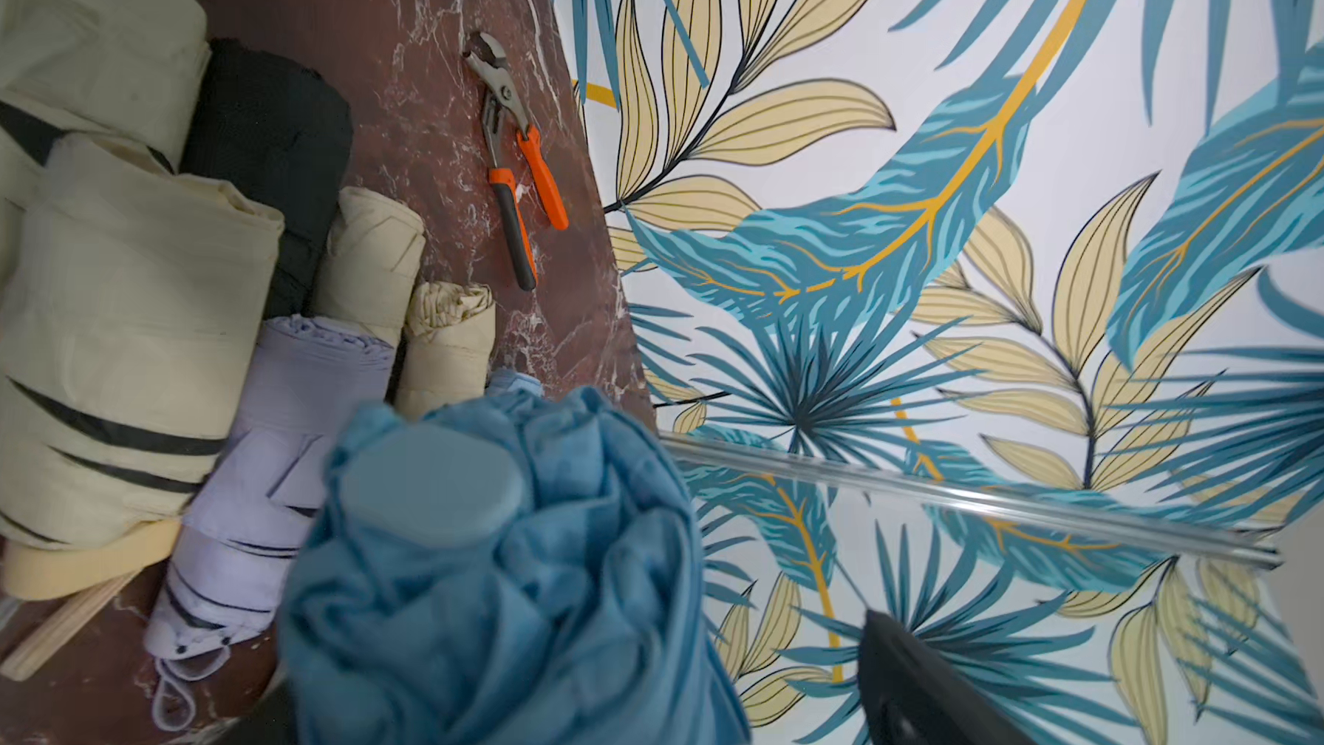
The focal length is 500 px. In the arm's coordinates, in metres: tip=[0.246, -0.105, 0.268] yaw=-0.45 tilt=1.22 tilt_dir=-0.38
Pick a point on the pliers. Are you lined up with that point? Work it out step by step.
Pliers: pixel (493, 70)
Spot straight below the gripper: (26, 435)
Gap right in the image ≈ 0.340 m
Gap up in the image ≈ 0.128 m
Image right, in the arm's axes = (cos(yaw), sin(yaw)) = (cos(-0.45), sin(-0.45)) = (0.900, -0.435)
Image up, in the arm's axes = (-sin(yaw), cos(yaw)) = (0.435, 0.900)
Move = gap right * image right + gap up * image up = 0.340 * (0.900, -0.435) + 0.128 * (0.435, 0.900) = (0.362, -0.033) m
New position = tip + move = (0.246, -0.105) + (0.362, -0.033) = (0.608, -0.138) m
Length of the move = sqrt(0.362^2 + (-0.033)^2) = 0.364 m
Lined up (within 0.02 m)? 0.364 >= 0.02, so no
